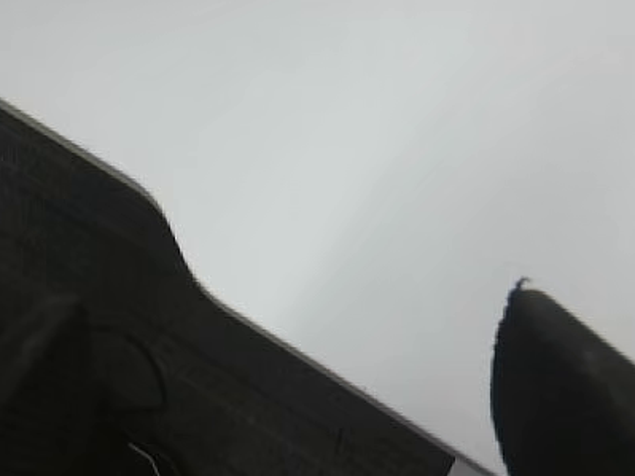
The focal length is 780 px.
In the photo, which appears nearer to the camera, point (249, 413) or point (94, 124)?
point (94, 124)

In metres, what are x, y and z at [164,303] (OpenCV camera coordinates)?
(-0.191, 0.081, 0.978)

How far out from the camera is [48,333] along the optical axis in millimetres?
103

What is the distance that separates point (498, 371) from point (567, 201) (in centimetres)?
21.3

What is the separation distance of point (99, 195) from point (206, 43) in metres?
0.725

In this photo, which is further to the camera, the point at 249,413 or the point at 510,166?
the point at 249,413

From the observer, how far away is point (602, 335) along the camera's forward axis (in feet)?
1.000

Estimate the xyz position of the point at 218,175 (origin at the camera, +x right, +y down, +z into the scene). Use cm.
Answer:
(-4.0, -2.5, 31.8)

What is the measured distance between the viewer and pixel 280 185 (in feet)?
1.043

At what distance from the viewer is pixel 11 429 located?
9.0cm

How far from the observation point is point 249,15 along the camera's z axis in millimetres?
339

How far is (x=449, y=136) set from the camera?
12.82 inches

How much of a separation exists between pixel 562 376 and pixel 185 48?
26.9 centimetres

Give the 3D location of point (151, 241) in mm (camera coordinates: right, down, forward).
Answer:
(-213, 4, 1000)

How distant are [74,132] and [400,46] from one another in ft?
0.470

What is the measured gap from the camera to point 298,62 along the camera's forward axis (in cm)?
33.3

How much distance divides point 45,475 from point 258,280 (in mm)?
205

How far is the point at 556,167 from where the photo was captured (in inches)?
12.72

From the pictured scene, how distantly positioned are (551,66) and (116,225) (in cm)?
76.4

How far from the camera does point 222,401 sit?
94.2 centimetres

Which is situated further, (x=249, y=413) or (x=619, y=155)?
(x=249, y=413)
